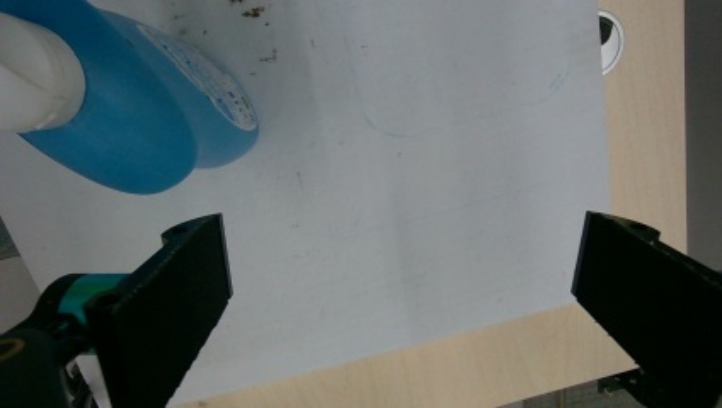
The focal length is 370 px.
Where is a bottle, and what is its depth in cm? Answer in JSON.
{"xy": [118, 101], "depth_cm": 12.6}
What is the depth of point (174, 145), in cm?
14.5
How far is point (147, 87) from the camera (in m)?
0.133
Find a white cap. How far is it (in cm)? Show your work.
Location: (41, 70)
Edges: (42, 28), (42, 128)
Apparent size = 128 - 28 = 100 px
True size ≈ 2.9 cm
Distance from the camera = focal length × true size / apparent size = 370 × 2.9 / 100 = 10.7 cm
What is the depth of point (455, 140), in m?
0.309
